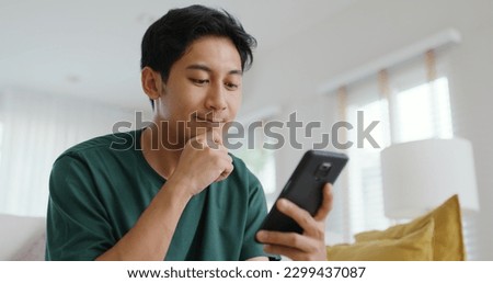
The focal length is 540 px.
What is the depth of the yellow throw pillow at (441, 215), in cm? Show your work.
Endpoints: (354, 238), (462, 226)
True span ~ 31.7 cm
Span in pixels = sqrt((462 - 354)**2 + (238 - 226)**2) = 109 px
Distance from the camera = focal length * true span / span in pixels = 540 * 31.7 / 109 = 157.0 cm
